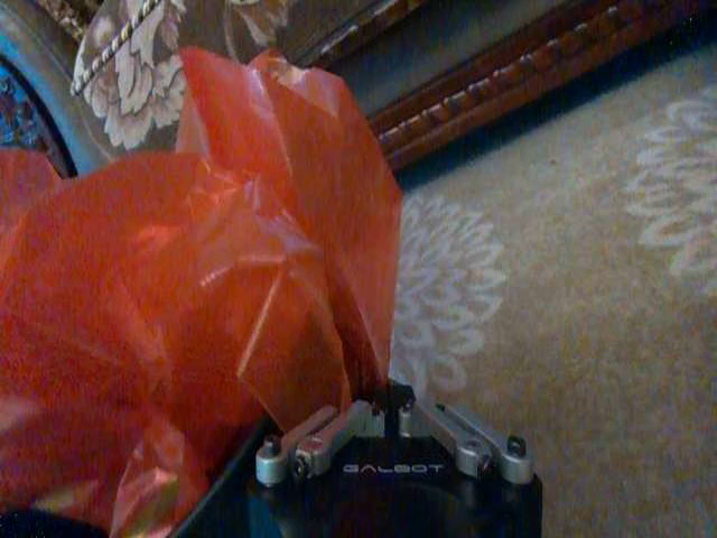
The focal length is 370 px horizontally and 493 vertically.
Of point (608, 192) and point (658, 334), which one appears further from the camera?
point (608, 192)

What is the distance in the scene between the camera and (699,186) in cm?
44.2

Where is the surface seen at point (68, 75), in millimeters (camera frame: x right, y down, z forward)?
(-525, -270, 645)

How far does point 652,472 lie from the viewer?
304 millimetres

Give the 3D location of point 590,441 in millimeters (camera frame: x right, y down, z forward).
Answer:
(213, 114, 337)

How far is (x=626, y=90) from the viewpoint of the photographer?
60.6 cm

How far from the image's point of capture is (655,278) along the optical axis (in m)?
0.400

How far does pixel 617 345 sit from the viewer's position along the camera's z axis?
376mm

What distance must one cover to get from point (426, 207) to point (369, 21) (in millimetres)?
274

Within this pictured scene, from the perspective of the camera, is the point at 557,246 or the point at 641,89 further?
the point at 641,89

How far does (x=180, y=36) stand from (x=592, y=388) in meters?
0.623

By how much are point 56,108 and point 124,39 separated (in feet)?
0.792

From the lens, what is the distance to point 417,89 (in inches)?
23.88

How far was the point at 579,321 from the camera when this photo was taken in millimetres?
412

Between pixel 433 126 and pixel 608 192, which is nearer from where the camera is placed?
pixel 608 192

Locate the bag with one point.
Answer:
[224,281]

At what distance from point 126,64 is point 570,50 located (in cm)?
67.7

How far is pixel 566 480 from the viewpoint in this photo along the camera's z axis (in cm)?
32.7
